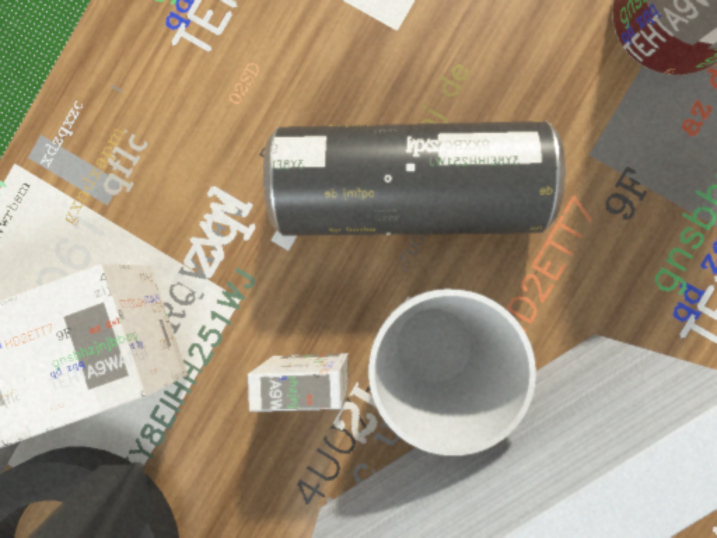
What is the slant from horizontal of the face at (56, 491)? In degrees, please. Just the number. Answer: 0
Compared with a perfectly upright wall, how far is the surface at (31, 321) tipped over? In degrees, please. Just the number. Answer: 90
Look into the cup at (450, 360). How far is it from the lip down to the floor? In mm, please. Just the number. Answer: 75
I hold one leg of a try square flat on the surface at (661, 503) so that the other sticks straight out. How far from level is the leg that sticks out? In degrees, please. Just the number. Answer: 90
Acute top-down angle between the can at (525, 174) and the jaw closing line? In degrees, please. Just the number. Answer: 0
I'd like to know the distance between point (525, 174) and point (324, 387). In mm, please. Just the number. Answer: 128
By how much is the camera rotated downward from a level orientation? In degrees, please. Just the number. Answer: 87
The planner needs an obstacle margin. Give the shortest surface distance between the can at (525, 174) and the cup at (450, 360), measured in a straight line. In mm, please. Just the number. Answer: 29
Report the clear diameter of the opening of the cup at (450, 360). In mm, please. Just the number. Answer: 59
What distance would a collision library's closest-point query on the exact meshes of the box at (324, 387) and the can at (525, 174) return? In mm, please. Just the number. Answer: 62
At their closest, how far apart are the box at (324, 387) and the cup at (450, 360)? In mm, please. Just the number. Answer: 16
